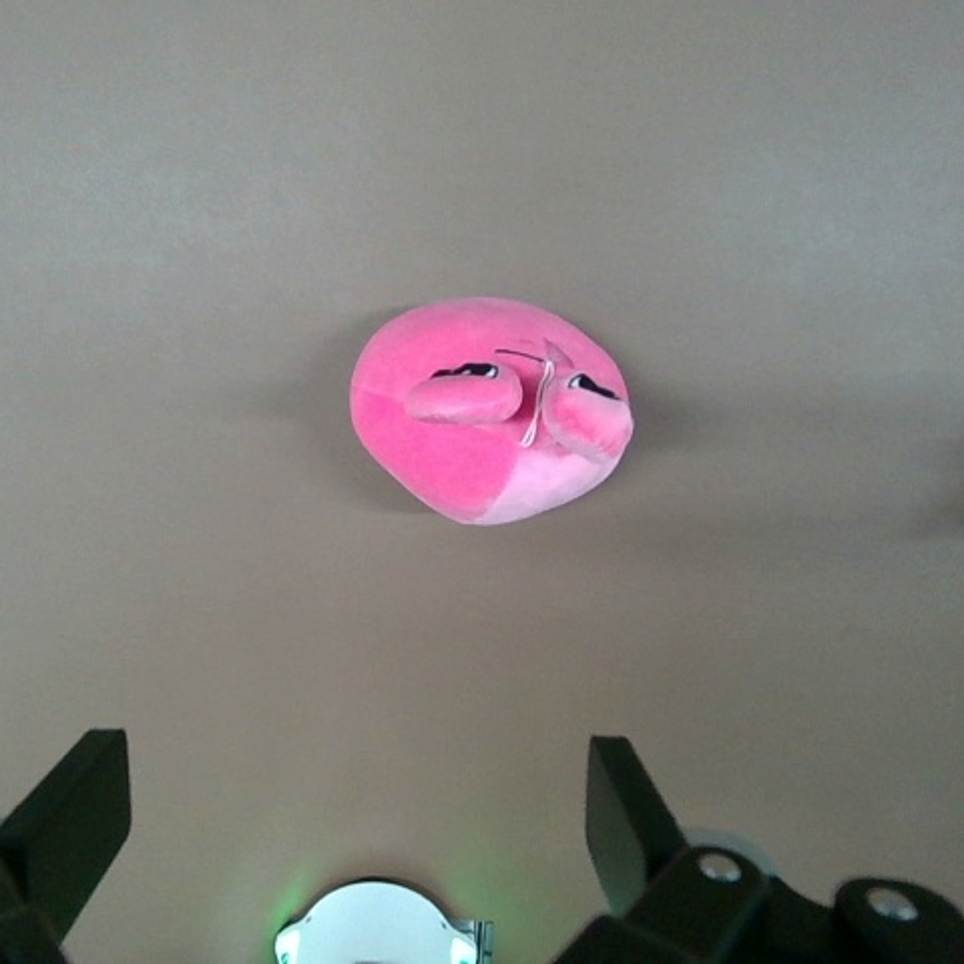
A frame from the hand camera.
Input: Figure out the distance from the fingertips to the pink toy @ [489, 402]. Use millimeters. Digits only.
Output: 263
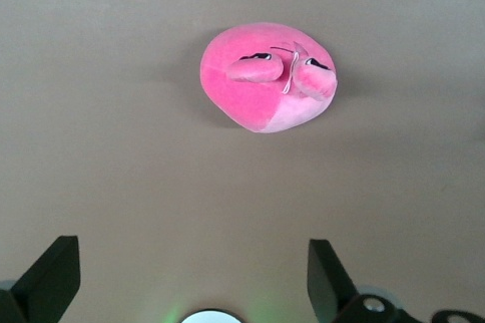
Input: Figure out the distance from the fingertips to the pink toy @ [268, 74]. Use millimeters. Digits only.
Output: 280
